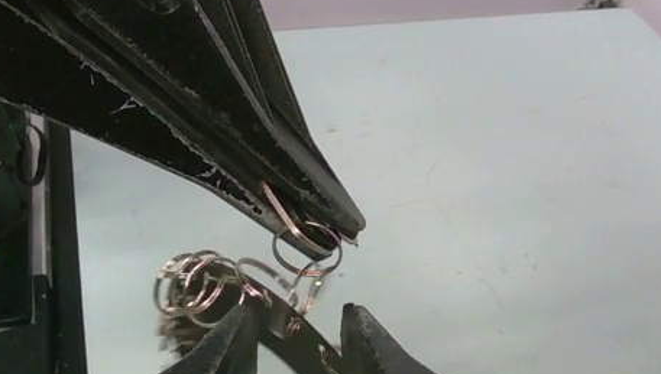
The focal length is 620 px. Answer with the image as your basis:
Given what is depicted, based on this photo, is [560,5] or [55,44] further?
[560,5]

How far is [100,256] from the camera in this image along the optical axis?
47.4 cm

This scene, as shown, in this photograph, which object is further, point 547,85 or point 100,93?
point 547,85

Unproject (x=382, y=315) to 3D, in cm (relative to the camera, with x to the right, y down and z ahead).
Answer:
(3.9, 9.8, 46.8)

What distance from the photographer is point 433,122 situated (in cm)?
64.1

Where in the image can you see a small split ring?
(304,241)

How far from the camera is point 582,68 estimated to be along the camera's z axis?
2.436 feet

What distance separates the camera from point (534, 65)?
2.409 feet

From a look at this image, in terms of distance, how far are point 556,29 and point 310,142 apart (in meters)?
0.711

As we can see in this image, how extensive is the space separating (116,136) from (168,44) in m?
0.024

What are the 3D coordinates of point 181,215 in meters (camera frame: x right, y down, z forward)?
(-0.124, 0.025, 0.511)

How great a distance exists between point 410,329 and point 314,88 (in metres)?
0.295

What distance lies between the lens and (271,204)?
15.0 cm

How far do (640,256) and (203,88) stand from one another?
20.28 inches

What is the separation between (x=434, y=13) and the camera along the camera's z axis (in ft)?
2.819

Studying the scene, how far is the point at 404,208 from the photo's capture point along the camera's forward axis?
551 mm

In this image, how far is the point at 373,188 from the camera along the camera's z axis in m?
0.564

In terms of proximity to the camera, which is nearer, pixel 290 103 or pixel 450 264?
pixel 290 103
